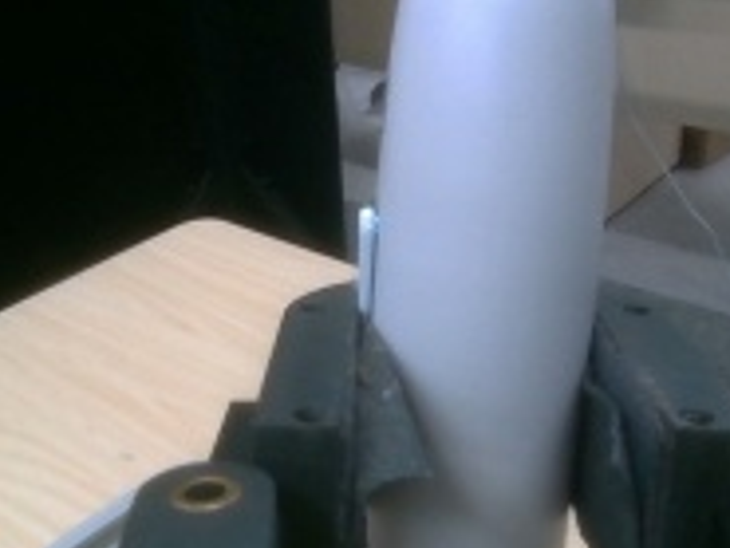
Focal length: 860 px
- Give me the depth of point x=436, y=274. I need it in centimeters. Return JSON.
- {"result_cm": 8.9}
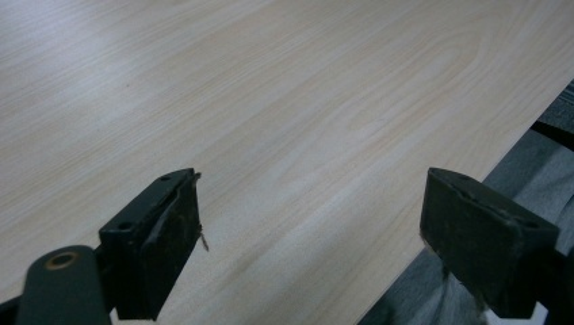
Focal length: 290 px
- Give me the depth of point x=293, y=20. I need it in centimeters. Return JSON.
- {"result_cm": 22.3}
